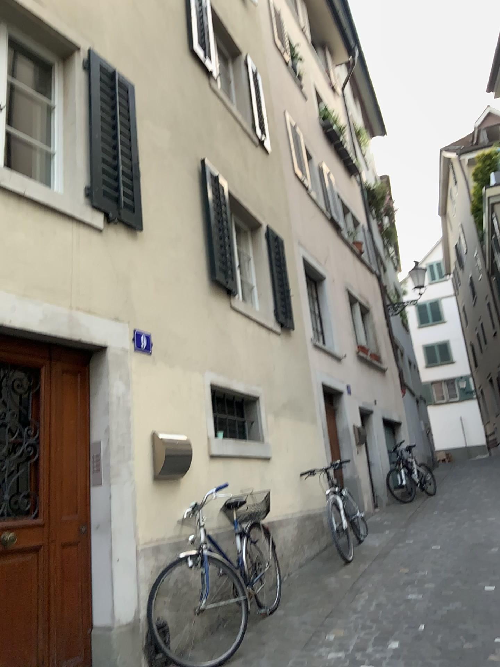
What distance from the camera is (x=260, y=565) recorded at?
14.9 ft

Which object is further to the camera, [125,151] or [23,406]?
[125,151]

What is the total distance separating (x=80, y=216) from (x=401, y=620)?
360 centimetres

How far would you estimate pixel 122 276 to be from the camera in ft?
13.5

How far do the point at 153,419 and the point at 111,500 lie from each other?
2.28ft

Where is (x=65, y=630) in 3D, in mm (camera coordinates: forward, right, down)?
(3229, -1075, 1727)

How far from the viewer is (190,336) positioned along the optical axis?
15.9 feet

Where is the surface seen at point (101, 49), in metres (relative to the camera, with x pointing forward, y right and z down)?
(4.48, -1.20, -2.26)

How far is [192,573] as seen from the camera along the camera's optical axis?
388cm

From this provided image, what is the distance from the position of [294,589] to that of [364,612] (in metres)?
0.94

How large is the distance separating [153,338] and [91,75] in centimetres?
208

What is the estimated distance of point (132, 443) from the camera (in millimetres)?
3809

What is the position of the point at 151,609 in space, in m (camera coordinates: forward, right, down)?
(3.51, -0.63, 1.74)

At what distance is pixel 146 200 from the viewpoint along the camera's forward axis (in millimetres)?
4574

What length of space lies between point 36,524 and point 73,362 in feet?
3.45

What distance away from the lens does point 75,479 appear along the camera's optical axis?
3.56m

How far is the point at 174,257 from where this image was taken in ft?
16.0

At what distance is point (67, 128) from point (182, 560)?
319 centimetres

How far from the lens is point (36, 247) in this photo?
137 inches
